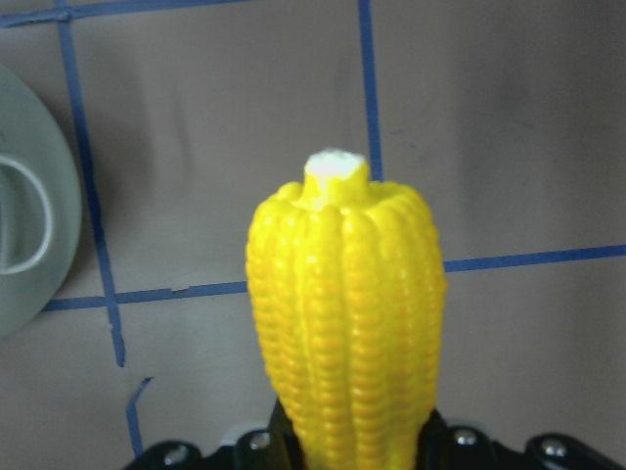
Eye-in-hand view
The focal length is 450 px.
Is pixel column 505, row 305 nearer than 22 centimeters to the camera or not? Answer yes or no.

no

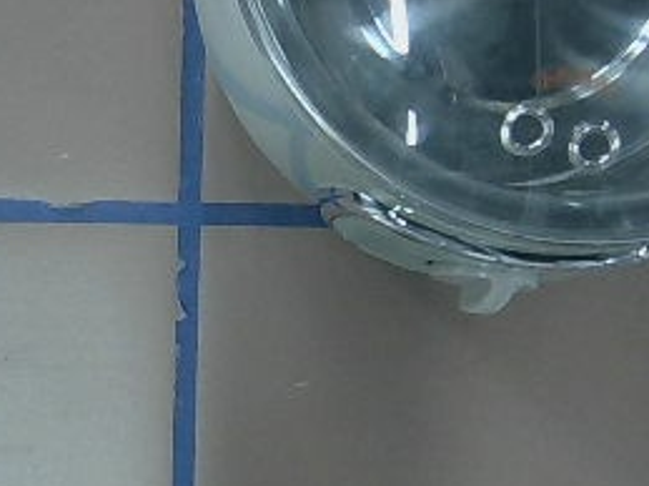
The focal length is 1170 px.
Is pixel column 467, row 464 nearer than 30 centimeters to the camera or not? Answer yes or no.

no

